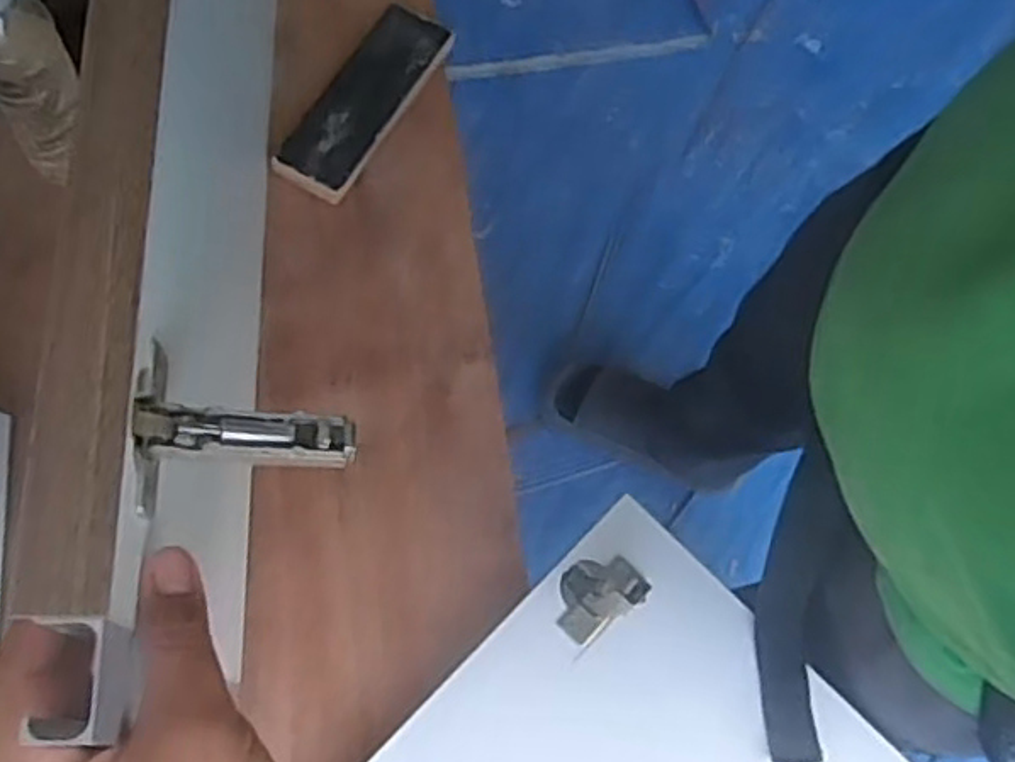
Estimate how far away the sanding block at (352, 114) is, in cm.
75.2
